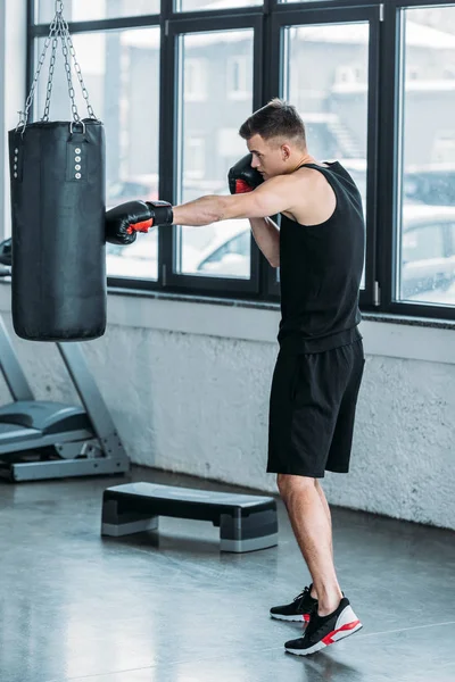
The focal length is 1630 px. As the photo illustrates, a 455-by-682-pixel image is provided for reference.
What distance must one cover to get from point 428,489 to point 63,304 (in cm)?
220

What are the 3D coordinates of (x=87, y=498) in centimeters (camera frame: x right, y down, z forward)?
(-65, 73, 756)

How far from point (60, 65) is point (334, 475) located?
3.35m

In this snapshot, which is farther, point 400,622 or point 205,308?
point 205,308

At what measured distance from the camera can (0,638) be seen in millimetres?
4969

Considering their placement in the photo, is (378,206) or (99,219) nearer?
(99,219)

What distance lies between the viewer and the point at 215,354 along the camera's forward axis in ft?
26.4

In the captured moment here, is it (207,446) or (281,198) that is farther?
(207,446)

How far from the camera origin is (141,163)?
8792 mm

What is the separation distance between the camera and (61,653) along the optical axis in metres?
4.81

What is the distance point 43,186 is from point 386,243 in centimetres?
226

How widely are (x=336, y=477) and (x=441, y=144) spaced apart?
1575 millimetres

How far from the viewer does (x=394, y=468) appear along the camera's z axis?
708cm

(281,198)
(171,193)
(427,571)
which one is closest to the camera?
(281,198)

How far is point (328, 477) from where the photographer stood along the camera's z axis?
7422mm

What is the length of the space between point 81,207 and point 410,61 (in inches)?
89.1

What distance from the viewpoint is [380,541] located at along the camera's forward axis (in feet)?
21.8

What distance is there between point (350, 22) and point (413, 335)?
1.49 meters

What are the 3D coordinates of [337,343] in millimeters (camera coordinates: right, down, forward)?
(338, 9, 5021)

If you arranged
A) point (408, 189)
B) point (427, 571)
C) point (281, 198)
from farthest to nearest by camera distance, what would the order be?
1. point (408, 189)
2. point (427, 571)
3. point (281, 198)

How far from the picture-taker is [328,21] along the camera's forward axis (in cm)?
742

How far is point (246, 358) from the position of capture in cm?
786

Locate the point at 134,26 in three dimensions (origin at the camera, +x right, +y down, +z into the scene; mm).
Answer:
(-494, -1677, 8687)
